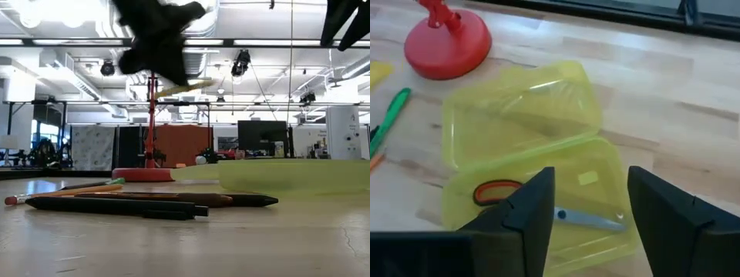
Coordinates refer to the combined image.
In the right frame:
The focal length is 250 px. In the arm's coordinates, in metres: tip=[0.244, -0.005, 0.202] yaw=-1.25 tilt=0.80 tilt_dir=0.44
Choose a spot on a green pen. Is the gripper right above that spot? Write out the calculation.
Green pen: pixel (390, 115)
Where the gripper would land: (603, 228)
Gap right in the image ~ -0.330 m
Gap up in the image ~ 0.172 m
Image right, in the arm's axes = (cos(yaw), sin(yaw)) = (cos(-1.25), sin(-1.25)) = (0.315, -0.949)
Image up, in the arm's axes = (-sin(yaw), cos(yaw)) = (0.949, 0.315)
Move = gap right * image right + gap up * image up = -0.330 * (0.315, -0.949) + 0.172 * (0.949, 0.315) = (0.059, 0.367) m
New position = tip + move = (0.244, -0.005) + (0.059, 0.367) = (0.303, 0.362) m
Length of the move = sqrt(0.059**2 + 0.367**2) = 0.372 m
Lined up (within 0.02 m)? 0.372 >= 0.02, so no
